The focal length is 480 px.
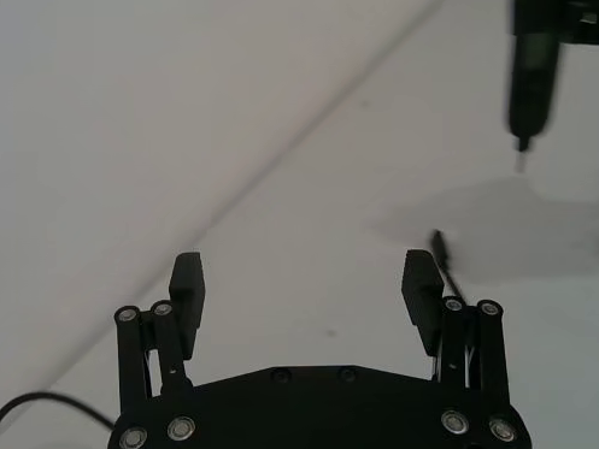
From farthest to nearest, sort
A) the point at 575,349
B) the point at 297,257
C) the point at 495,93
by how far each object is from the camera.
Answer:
the point at 495,93 > the point at 297,257 > the point at 575,349

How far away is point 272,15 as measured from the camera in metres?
0.479

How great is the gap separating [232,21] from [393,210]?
0.238 m

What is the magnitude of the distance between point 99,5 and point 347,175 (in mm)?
249

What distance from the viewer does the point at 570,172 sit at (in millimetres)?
358

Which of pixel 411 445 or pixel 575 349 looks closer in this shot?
pixel 411 445

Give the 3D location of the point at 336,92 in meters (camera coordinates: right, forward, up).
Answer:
(0.045, 0.576, 0.162)

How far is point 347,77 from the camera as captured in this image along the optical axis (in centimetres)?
58.7

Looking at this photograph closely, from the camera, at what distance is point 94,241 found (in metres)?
0.383

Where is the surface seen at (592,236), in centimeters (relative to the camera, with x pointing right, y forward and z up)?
(19.0, 31.2, -0.8)

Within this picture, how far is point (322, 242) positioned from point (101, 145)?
19.3 cm

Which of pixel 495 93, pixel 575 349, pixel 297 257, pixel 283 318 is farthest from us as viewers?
pixel 495 93

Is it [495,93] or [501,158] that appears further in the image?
[495,93]

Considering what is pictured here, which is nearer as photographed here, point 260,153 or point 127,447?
point 127,447

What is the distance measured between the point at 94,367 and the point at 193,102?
24.4 centimetres

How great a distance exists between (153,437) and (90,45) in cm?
33.8

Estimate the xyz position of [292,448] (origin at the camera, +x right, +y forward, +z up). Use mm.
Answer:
(-1, 95, -44)

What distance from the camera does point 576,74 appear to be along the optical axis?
454 mm

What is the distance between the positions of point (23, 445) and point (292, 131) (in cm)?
38.2

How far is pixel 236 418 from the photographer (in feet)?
0.332

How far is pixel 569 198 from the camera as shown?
13.41 inches

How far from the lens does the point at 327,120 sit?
531 mm

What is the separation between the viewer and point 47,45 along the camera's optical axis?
0.328 metres
